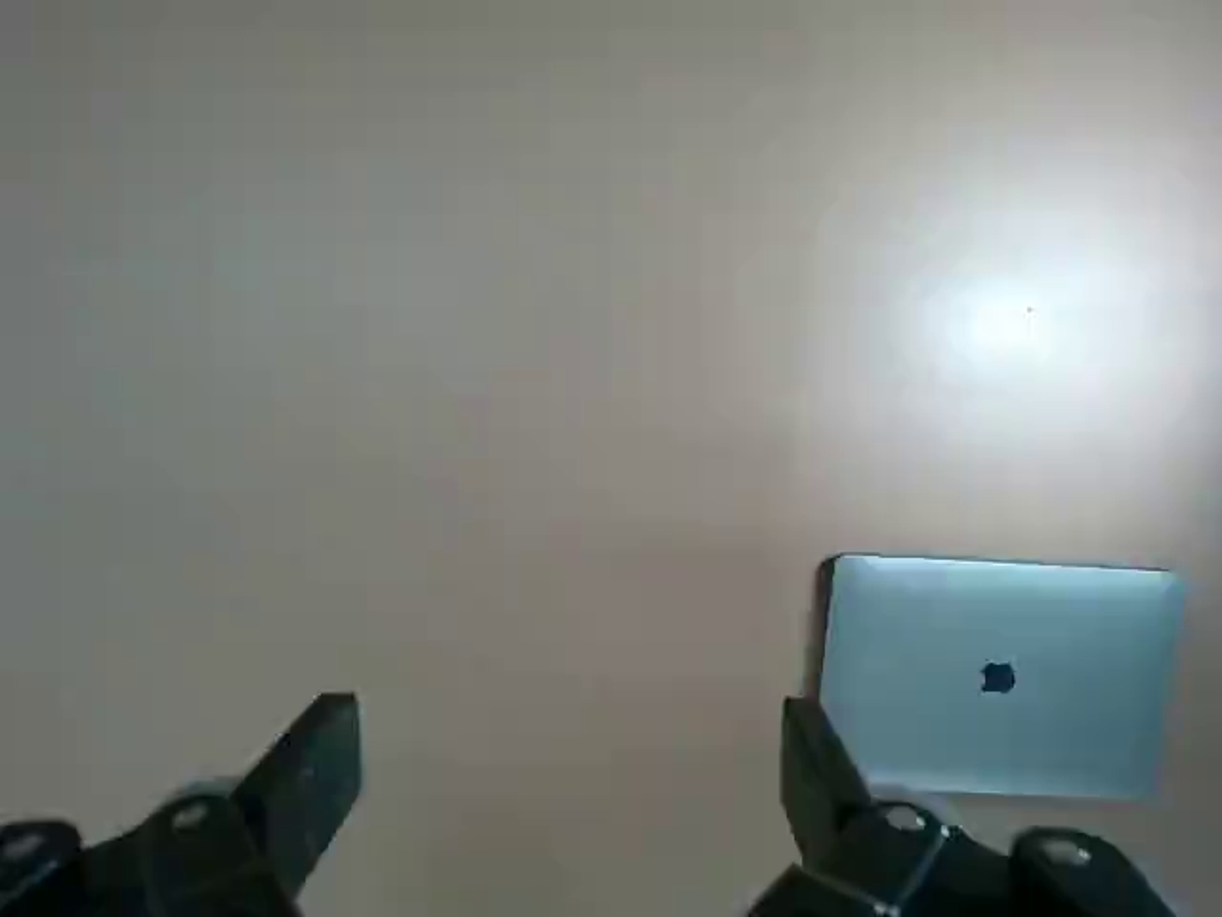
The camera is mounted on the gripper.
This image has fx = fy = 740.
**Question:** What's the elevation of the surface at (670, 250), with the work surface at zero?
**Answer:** Approx. 0.000m.

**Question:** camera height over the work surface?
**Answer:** Approx. 0.600m.

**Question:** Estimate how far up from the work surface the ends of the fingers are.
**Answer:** Approx. 0.453m.

